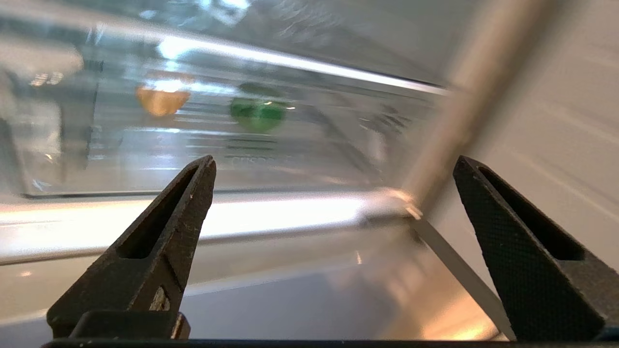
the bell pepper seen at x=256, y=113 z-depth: 33.6 centimetres.
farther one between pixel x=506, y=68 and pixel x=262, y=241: Pixel x=262, y=241.
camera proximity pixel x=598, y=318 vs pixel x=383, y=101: Pixel x=598, y=318.
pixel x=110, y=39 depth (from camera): 24.5 centimetres.
